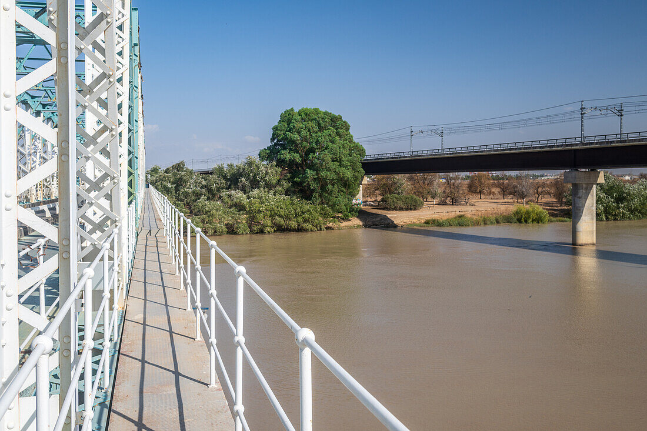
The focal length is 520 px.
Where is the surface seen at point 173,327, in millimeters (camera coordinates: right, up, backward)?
(-1672, -1243, -5758)

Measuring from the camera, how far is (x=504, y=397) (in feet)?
26.7

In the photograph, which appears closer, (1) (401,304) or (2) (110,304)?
(2) (110,304)

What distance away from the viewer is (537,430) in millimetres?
7160

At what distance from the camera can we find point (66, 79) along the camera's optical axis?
280cm

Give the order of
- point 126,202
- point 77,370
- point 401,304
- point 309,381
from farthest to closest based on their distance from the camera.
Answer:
point 401,304 > point 126,202 > point 77,370 > point 309,381

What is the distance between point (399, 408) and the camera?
778cm

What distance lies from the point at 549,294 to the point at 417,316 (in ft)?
17.7

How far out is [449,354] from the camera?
1015cm

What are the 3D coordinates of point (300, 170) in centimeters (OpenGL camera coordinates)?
(-156, 313, -3572)

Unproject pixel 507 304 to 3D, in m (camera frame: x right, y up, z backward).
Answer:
(5.09, -2.47, -14.28)

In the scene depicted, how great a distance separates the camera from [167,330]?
561 cm

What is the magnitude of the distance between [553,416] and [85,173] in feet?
24.5

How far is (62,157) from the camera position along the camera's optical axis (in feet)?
9.20

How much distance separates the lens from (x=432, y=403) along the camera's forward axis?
798 centimetres

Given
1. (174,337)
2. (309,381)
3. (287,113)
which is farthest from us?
(287,113)

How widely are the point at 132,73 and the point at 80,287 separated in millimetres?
12250

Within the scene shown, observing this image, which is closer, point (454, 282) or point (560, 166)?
point (454, 282)

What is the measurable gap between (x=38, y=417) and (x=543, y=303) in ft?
48.8

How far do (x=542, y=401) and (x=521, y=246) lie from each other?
20.6 metres

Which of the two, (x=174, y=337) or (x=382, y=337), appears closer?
(x=174, y=337)

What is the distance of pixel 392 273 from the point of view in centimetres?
1923

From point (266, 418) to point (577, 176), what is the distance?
26.1m
